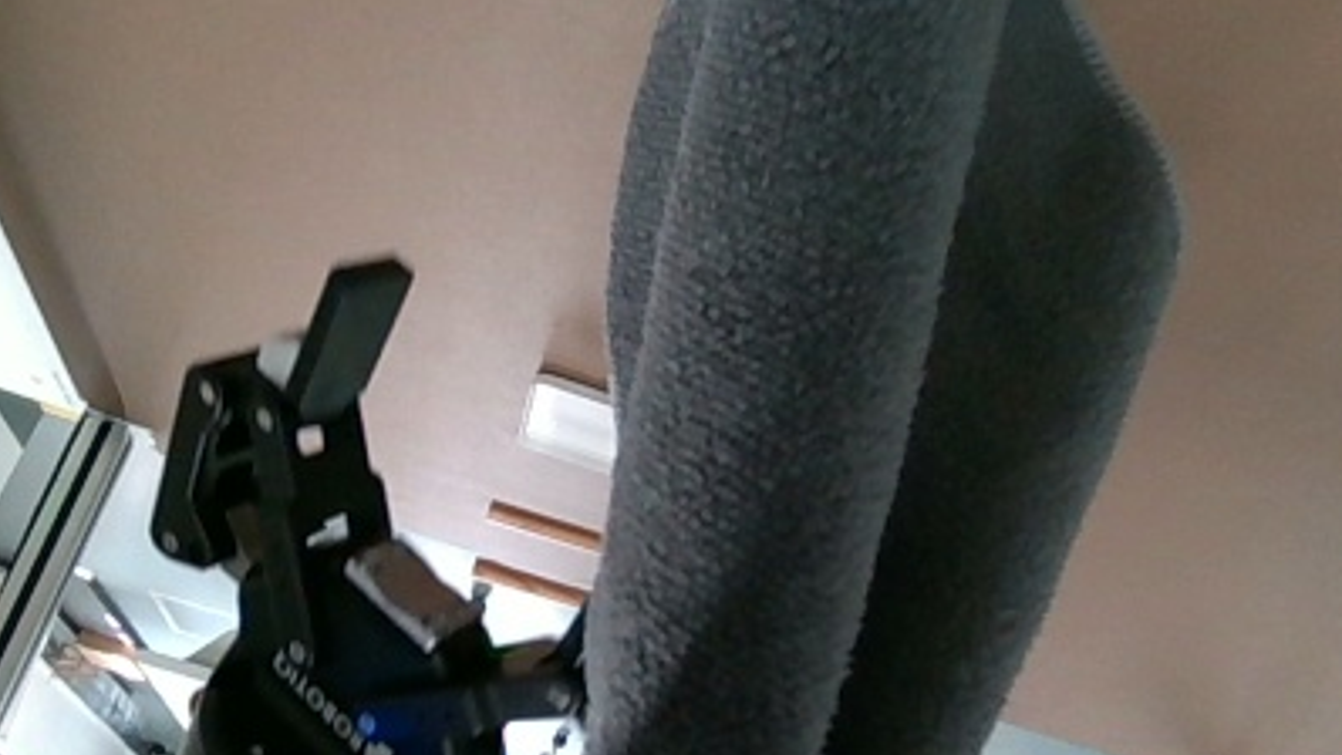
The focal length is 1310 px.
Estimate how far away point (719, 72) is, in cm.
13.7
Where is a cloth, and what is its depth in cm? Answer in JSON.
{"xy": [895, 254], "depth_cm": 13.5}
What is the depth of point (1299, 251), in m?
0.60
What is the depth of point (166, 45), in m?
0.68
